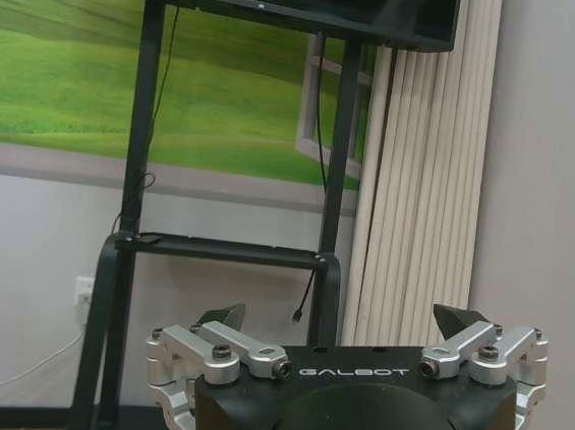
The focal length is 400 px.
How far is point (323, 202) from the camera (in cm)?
123.9
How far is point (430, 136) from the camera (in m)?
1.15
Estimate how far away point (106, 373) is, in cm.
101.6
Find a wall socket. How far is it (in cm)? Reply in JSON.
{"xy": [84, 284], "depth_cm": 110.1}
